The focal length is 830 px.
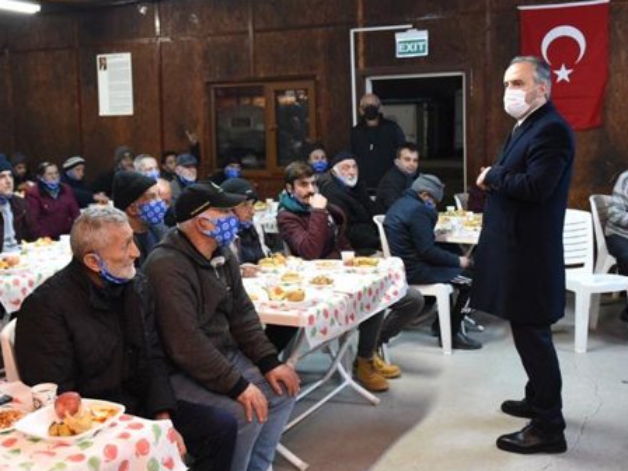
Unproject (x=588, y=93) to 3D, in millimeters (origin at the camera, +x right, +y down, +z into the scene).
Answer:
(2651, -1379, 8295)

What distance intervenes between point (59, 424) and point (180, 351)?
1.04 metres

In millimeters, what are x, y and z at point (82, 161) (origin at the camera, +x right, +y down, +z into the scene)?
(-2642, -839, 9365)

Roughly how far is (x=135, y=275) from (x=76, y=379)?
1.45 ft

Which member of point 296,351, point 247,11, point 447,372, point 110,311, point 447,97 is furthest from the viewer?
point 447,97

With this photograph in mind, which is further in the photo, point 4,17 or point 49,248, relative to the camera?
point 4,17

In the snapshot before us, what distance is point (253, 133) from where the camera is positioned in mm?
10178

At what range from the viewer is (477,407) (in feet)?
15.7

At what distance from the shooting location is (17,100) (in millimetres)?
11408

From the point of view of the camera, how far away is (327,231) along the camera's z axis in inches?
220

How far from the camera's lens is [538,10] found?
8.37 metres

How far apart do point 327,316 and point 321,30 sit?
20.5 feet

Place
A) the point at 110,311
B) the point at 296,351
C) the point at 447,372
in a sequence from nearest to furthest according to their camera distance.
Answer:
the point at 110,311 → the point at 296,351 → the point at 447,372

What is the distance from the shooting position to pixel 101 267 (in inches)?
112

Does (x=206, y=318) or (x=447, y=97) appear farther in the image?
(x=447, y=97)

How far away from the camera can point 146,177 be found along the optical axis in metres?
4.33

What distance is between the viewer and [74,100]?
1107 centimetres

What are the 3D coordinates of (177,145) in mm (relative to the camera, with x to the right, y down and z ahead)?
(-1732, -1145, 10491)

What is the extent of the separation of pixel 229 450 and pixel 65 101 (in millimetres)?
9083

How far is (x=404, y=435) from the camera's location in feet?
14.4

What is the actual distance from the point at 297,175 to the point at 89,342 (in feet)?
9.28

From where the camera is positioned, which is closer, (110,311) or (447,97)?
(110,311)

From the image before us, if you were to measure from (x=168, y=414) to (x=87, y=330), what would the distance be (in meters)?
0.46
